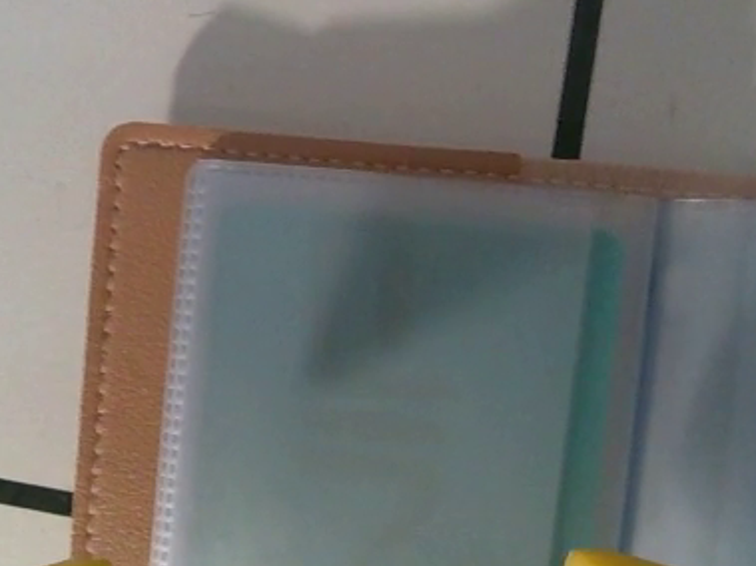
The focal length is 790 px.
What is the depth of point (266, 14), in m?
0.114
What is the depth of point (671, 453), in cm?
10.2
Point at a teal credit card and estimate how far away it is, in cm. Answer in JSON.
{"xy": [374, 395], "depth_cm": 10.6}
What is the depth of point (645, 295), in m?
0.102
